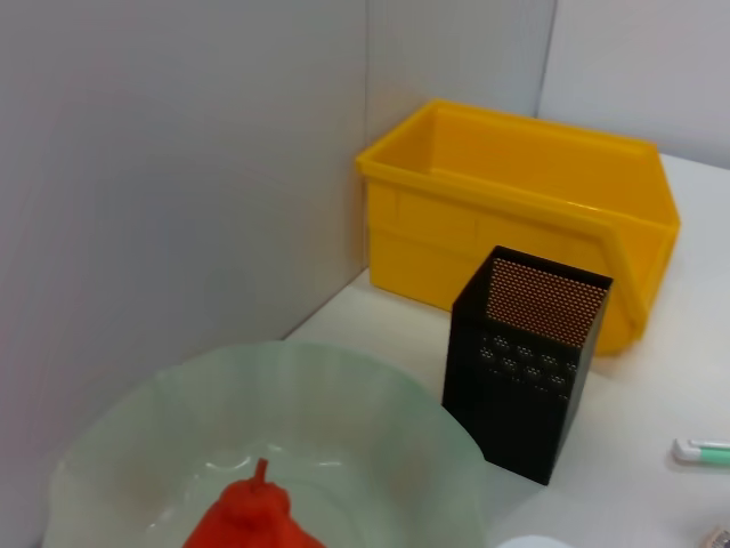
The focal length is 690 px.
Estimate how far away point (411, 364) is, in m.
0.50
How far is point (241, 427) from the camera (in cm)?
41.6
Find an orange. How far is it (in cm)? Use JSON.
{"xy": [249, 520], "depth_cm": 31.6}
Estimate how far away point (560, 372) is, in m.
0.37
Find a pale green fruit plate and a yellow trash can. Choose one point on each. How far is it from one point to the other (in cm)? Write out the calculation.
Pale green fruit plate: at (341, 393), depth ~ 41.7 cm
Yellow trash can: at (519, 206), depth ~ 45.4 cm
Gap in the image plane ~ 16.4 cm
Depth gap = 45.4 - 41.7 = 3.7 cm
Total distance = sqrt(gap in the image plane**2 + depth gap**2) = sqrt(16.4**2 + 3.7**2) = 16.8 cm
